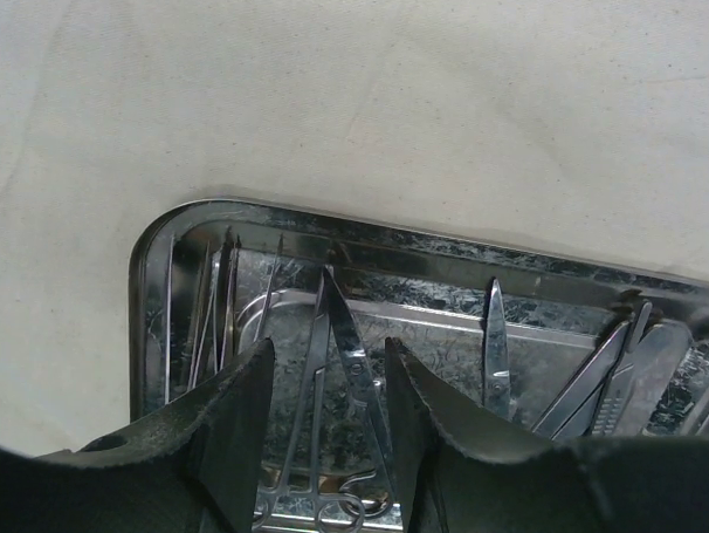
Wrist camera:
So how far away from us is the spot at [4, 313] in this picture?
6.9 inches
Can you estimate how far the spot at [585, 371] is from the spot at [82, 248]?
8.0 inches
Tell me how far into the scene the spot at [220, 300] sits, measured from the camera.
6.8 inches
Work out which of the spot at [585, 371] and the spot at [346, 210] is closer to the camera.
the spot at [346, 210]
